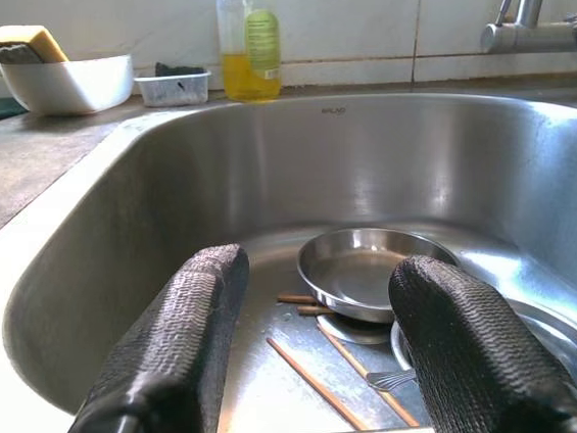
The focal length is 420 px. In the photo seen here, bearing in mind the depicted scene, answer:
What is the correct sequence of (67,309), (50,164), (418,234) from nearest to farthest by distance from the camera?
(67,309) → (50,164) → (418,234)

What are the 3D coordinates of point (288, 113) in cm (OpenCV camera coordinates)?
(-0.1, -12.3, 50.2)

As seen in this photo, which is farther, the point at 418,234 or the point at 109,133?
the point at 418,234

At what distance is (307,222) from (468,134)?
0.22 meters

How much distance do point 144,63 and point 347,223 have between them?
1.084ft

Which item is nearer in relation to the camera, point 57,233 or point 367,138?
point 57,233

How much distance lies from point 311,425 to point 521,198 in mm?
332

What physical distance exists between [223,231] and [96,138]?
18.6cm

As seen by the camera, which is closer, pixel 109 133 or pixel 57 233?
pixel 57 233

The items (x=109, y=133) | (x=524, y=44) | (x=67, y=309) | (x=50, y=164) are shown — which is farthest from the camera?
(x=524, y=44)

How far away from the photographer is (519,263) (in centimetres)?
46.3

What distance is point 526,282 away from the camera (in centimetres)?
44.6

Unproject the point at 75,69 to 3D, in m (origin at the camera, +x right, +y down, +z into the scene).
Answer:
(-0.210, -0.144, 0.412)

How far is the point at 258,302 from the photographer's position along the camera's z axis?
0.47m

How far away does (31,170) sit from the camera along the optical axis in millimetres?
297

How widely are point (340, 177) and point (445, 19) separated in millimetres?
238

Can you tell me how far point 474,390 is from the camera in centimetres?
6.4

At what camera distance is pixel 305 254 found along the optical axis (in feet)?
1.64

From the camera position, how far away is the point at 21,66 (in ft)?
1.33

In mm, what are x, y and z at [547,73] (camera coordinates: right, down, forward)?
(353, -196, 566)

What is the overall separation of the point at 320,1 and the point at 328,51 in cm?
5.8

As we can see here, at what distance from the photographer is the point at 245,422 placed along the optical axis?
0.33 meters

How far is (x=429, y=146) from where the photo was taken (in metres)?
0.51
